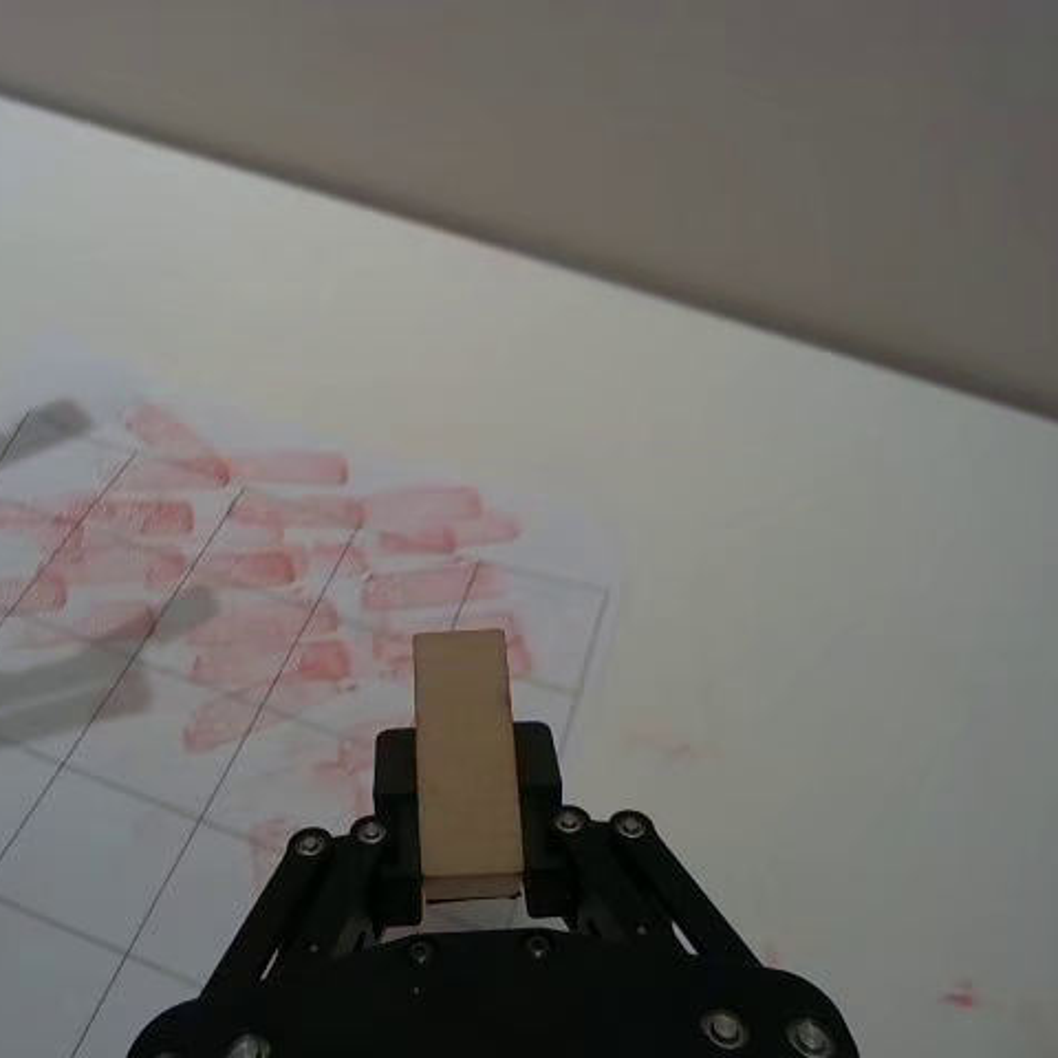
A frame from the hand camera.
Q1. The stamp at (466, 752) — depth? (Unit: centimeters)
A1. 15.5

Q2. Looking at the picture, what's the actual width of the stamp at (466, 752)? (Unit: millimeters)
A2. 18

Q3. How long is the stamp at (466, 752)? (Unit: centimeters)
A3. 4.8

